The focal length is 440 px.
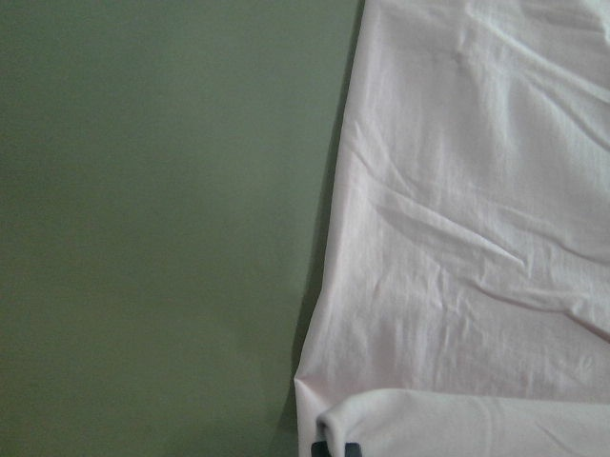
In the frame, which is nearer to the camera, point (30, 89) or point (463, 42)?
point (30, 89)

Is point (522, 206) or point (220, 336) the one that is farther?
point (522, 206)

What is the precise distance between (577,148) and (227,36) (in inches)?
8.60

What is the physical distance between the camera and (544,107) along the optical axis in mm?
268

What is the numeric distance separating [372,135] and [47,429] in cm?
23.4

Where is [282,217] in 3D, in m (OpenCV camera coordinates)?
(-0.013, -0.008, 0.247)

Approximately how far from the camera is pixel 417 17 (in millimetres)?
263

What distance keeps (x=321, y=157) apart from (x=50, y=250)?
15.3 cm

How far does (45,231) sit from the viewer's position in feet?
0.763

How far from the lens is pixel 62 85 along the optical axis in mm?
239

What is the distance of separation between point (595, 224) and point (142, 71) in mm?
278

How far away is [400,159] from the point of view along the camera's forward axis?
25.6 centimetres

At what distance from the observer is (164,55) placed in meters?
0.246

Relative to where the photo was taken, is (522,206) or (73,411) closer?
(73,411)

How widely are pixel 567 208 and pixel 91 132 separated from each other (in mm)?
277

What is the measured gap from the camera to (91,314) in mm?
233

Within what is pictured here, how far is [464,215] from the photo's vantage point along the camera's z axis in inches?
10.14

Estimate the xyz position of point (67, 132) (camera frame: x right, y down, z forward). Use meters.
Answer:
(-0.128, -0.053, 0.237)

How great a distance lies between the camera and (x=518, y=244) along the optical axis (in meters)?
0.260

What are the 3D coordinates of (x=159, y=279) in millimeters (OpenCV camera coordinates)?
(-78, 26, 238)

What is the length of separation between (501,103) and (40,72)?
26.2 centimetres
